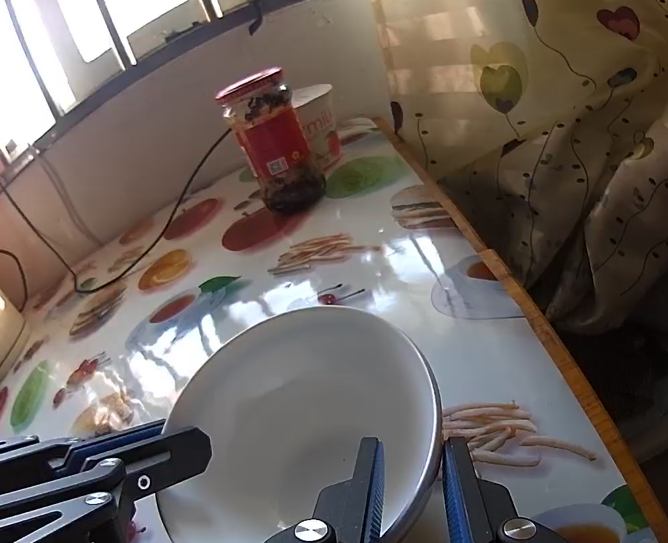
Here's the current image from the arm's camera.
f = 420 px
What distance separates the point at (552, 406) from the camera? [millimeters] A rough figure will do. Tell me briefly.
Roughly 155 millimetres.
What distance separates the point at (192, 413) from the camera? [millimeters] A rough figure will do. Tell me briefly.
Roughly 161 millimetres.
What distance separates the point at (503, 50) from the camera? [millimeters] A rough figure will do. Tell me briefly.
Roughly 328 millimetres.
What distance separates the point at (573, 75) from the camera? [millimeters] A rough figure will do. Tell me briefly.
Roughly 336 millimetres.
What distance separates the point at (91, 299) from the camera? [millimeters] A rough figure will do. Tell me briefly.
Roughly 466 millimetres.
